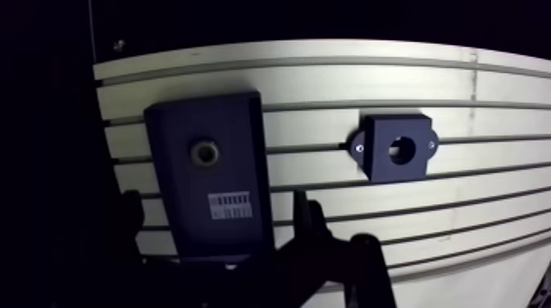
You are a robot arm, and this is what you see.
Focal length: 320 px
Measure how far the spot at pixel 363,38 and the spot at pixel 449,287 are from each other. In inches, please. 17.2 inches
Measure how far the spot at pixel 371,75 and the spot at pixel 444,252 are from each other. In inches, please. 12.3 inches
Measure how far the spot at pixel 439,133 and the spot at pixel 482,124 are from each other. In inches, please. 3.0 inches
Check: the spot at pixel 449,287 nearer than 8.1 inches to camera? no
